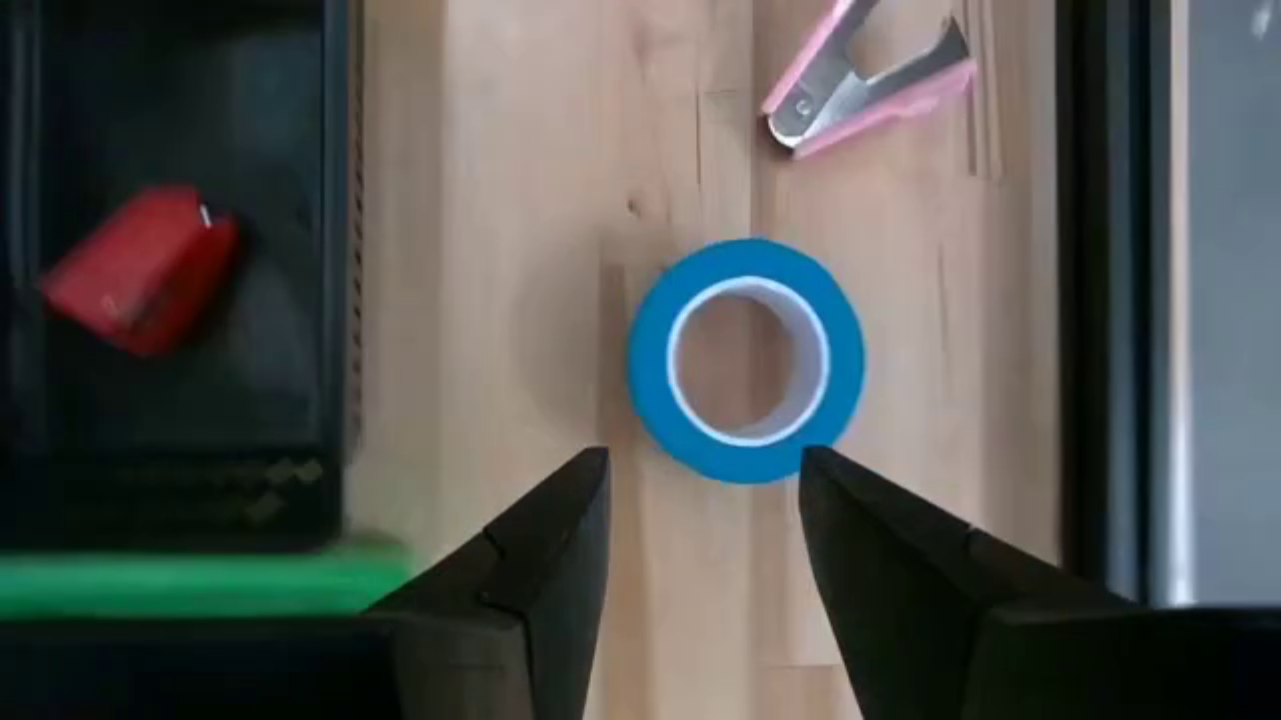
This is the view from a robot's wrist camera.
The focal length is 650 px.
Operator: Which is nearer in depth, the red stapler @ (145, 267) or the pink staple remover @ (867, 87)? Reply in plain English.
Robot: Of the red stapler @ (145, 267) and the pink staple remover @ (867, 87), the shallower in depth is the red stapler.
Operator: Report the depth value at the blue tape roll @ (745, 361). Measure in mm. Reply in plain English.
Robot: The blue tape roll @ (745, 361) is at a depth of 186 millimetres.
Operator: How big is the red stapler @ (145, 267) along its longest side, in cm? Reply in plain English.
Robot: At its longest, the red stapler @ (145, 267) measures roughly 4.0 centimetres.
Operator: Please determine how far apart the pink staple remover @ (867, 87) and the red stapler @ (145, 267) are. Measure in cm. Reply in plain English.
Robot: A straight line from the pink staple remover @ (867, 87) to the red stapler @ (145, 267) would be 18.6 centimetres long.
